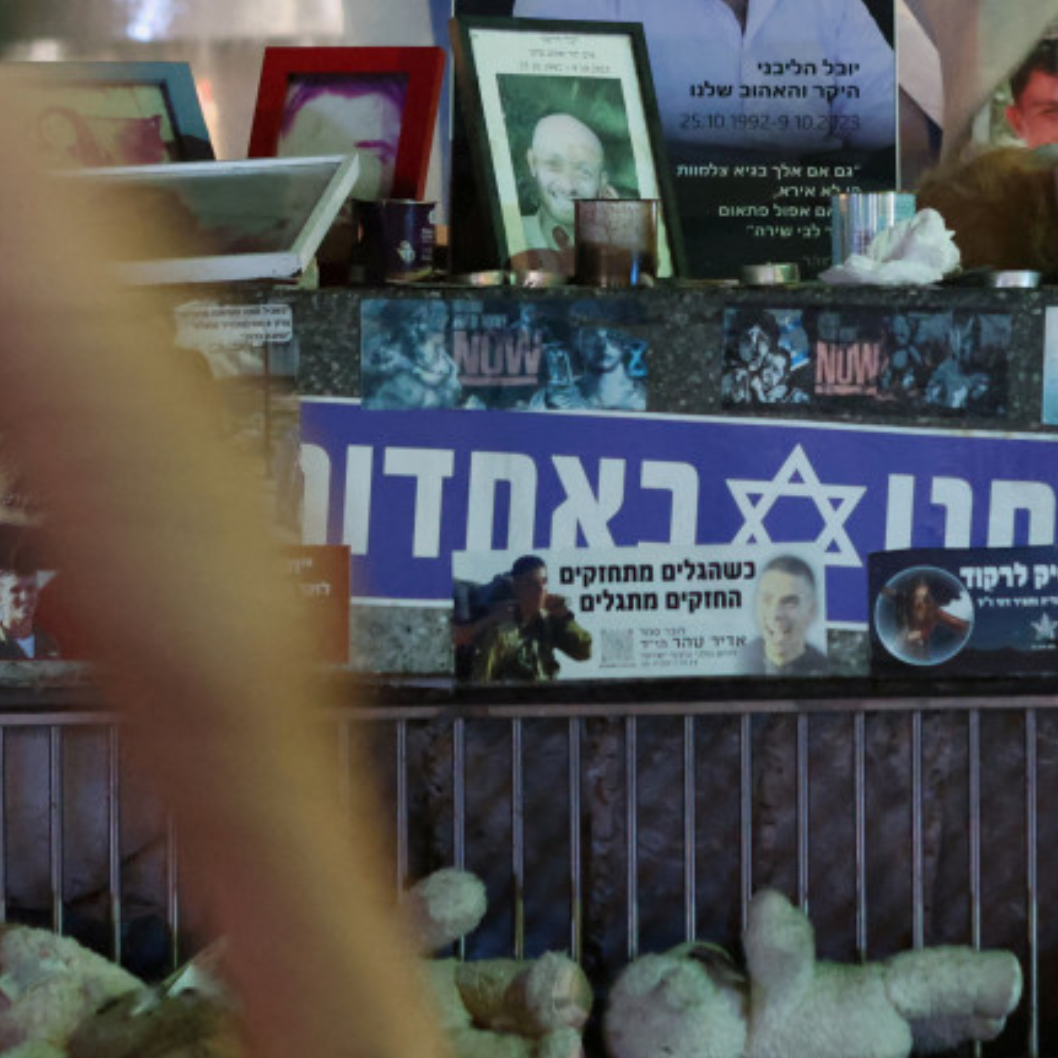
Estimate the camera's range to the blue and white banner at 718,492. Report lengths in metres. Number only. 2.07
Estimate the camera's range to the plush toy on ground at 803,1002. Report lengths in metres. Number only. 2.10
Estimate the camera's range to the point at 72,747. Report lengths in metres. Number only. 2.10
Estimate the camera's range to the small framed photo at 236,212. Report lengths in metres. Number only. 2.07
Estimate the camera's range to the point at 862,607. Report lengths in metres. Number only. 2.07
